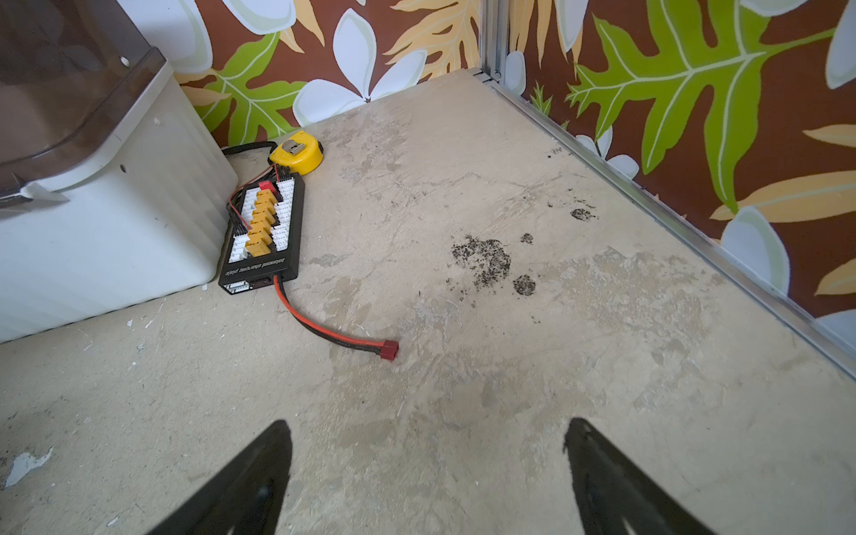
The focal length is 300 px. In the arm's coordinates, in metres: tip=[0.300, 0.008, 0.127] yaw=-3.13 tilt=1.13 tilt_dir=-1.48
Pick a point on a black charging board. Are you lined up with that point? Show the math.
Black charging board: at (264, 231)
Where the gripper would land if lowered vertically: (453, 474)
Offset right in the image ≈ -0.176 m
Offset up in the image ≈ 0.191 m
Image right, in the arm's axes = (cos(yaw), sin(yaw)) = (cos(-3.13), sin(-3.13)) = (-1.000, -0.012)
Image up, in the arm's axes = (-sin(yaw), cos(yaw)) = (0.012, -1.000)
Move = offset right * image right + offset up * image up = -0.176 * (-1.000, -0.012) + 0.191 * (0.012, -1.000) = (0.178, -0.189) m
Target = tip + move = (0.300, 0.008) + (0.178, -0.189) = (0.478, -0.181) m
Length of the move = sqrt(0.178^2 + (-0.189)^2) = 0.260 m
Lined up (within 0.02 m)? 0.260 >= 0.02, so no
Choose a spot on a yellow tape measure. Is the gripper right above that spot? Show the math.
Yellow tape measure: at (296, 153)
Where the gripper would land if lowered vertically: (453, 474)
Offset right in the image ≈ -0.173 m
Offset up in the image ≈ 0.313 m
Image right, in the arm's axes = (cos(yaw), sin(yaw)) = (cos(-3.13), sin(-3.13)) = (-1.000, -0.012)
Image up, in the arm's axes = (-sin(yaw), cos(yaw)) = (0.012, -1.000)
Move = offset right * image right + offset up * image up = -0.173 * (-1.000, -0.012) + 0.313 * (0.012, -1.000) = (0.177, -0.311) m
Target = tip + move = (0.300, 0.008) + (0.177, -0.311) = (0.477, -0.303) m
Length of the move = sqrt(0.177^2 + (-0.311)^2) = 0.358 m
Lined up (within 0.02 m)? 0.358 >= 0.02, so no
